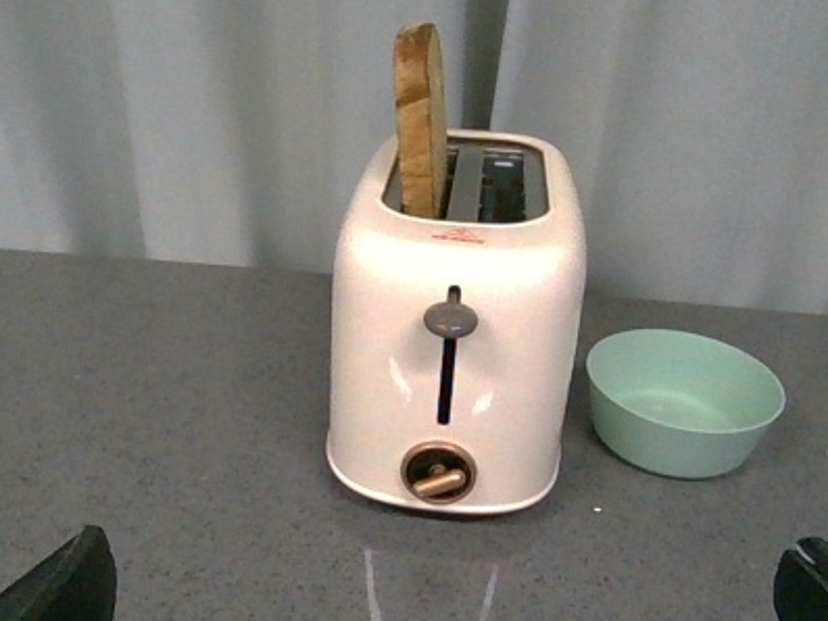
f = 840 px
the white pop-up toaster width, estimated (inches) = 5
